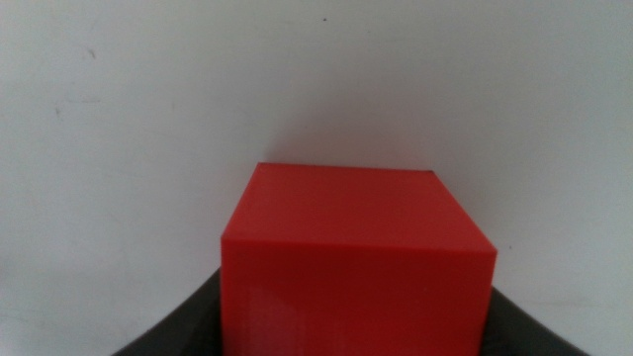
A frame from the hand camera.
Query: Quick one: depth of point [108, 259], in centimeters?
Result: I'd estimate 13.2 cm.
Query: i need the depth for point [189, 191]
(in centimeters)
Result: Roughly 12.6 cm from the viewpoint.
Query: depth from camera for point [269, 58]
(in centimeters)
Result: Close to 11.6 cm.
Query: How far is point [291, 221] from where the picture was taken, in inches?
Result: The camera is 3.4 in from point [291, 221].
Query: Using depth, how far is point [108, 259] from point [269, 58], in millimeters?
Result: The distance is about 75 mm.
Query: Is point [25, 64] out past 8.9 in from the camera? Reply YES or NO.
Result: NO
